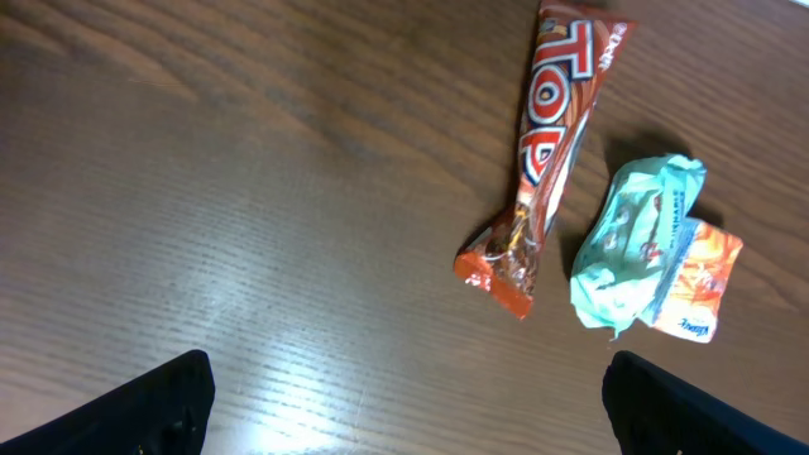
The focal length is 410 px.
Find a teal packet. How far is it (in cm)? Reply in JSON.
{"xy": [625, 257], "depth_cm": 24.5}
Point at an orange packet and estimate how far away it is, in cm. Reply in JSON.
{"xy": [583, 36], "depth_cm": 21.4}
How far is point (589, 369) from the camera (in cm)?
29.4
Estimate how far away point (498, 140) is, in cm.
24.8
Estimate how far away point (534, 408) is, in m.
0.293
